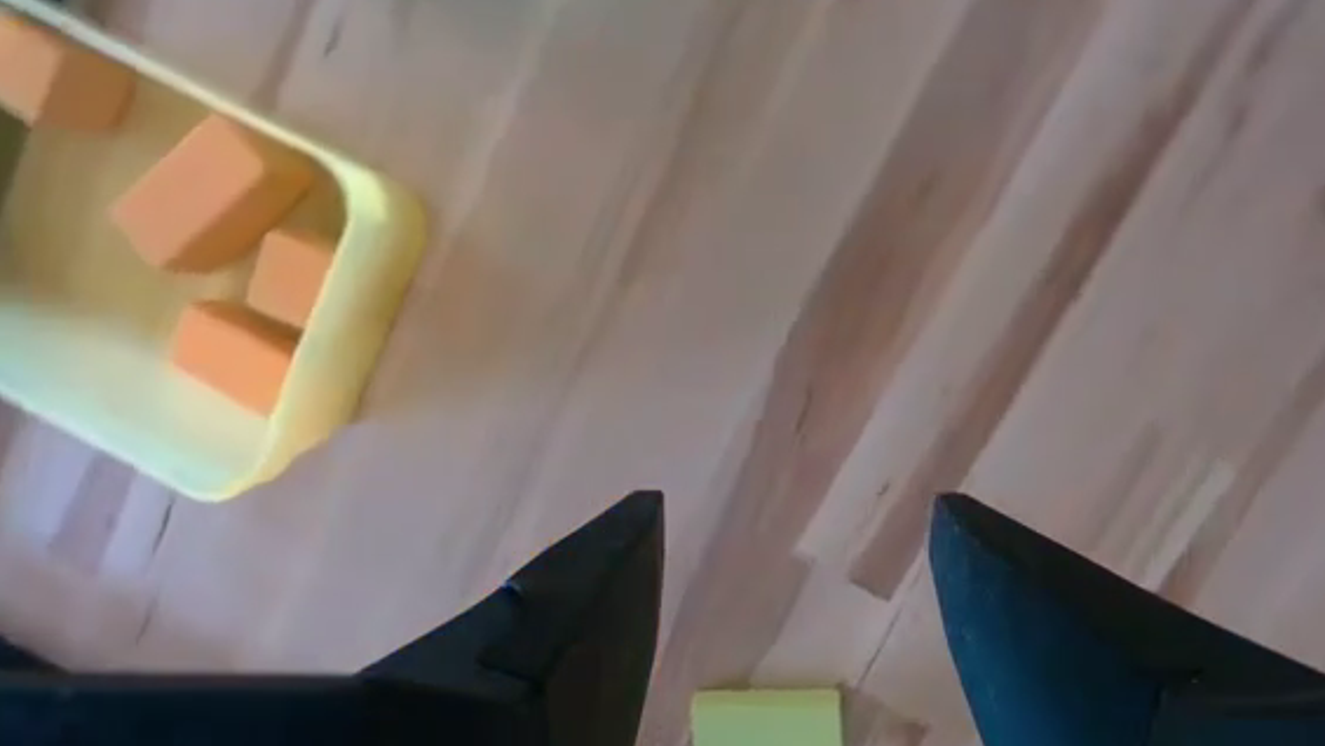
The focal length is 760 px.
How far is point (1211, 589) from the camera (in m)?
0.296
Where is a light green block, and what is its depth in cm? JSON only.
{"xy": [765, 730], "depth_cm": 31.3}
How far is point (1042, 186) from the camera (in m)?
0.277
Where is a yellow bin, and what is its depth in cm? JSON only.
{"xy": [83, 306], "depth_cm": 31.7}
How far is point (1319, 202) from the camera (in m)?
0.270
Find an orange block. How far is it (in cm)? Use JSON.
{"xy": [198, 212], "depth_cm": 27.2}
